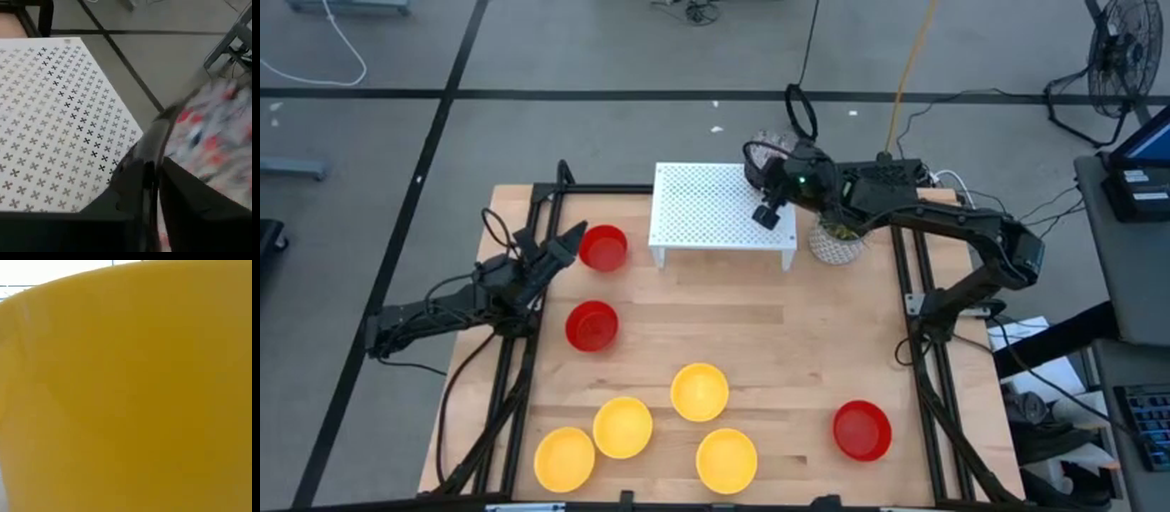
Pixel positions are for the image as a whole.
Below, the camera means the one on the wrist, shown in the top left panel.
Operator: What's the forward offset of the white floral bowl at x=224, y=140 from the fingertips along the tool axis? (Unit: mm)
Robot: 55 mm
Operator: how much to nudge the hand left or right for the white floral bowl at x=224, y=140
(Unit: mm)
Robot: 60 mm right
